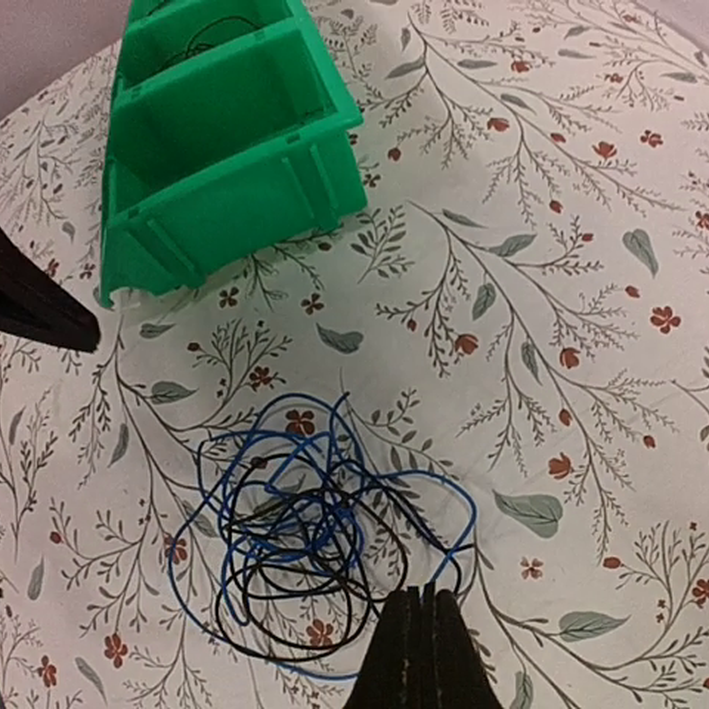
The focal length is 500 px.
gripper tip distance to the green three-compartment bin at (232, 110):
33 cm
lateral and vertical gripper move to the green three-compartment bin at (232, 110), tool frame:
12 cm to the left / 11 cm up
